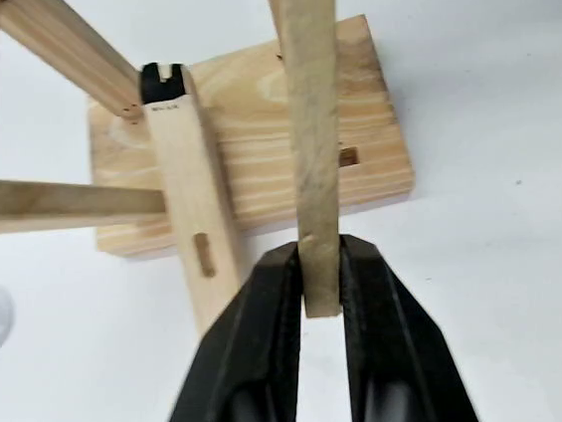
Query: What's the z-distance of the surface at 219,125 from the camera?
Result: 230 millimetres
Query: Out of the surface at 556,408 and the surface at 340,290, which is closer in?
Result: The surface at 340,290
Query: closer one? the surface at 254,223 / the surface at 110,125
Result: The surface at 254,223
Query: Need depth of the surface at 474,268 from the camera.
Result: 186 millimetres
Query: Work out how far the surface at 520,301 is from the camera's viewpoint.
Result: 176 millimetres
